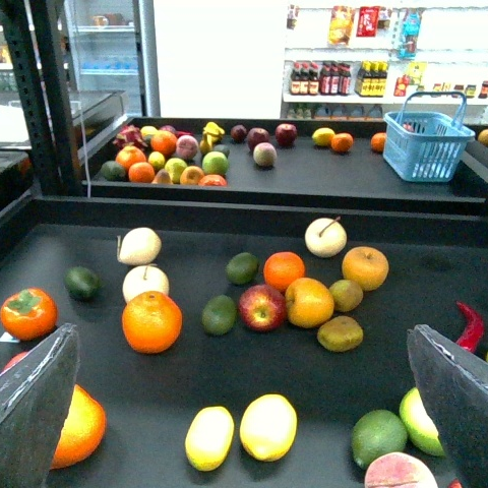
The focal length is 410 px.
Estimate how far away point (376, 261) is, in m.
0.81
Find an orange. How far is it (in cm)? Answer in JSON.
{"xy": [151, 321], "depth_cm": 62.8}
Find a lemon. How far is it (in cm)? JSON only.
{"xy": [269, 428], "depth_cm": 49.8}
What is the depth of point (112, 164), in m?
1.30
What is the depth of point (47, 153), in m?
0.98
